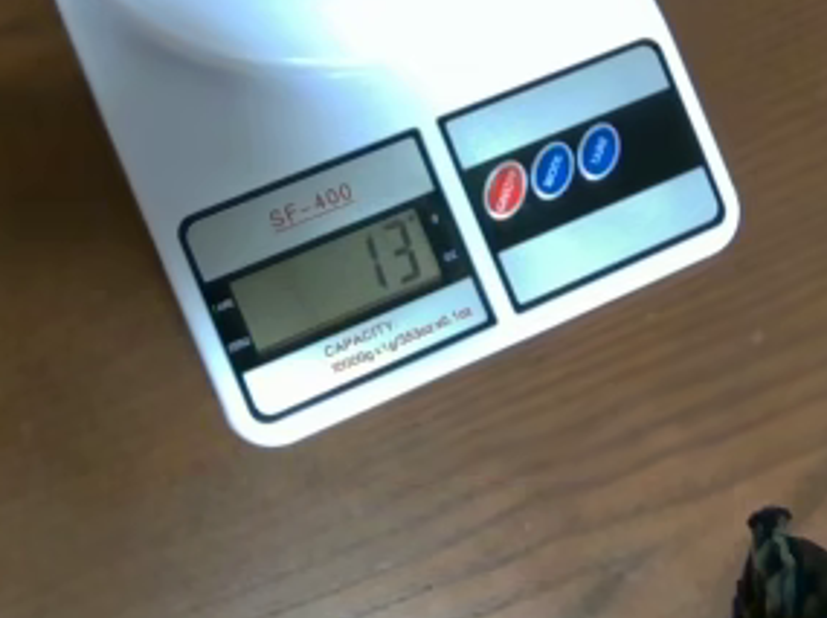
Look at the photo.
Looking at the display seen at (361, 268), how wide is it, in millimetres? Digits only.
21

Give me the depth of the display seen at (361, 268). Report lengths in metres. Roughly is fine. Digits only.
0.24

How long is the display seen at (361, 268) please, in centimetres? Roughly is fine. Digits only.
5

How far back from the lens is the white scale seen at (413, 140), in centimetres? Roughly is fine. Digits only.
25

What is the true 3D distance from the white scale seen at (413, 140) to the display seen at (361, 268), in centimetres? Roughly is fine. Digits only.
4

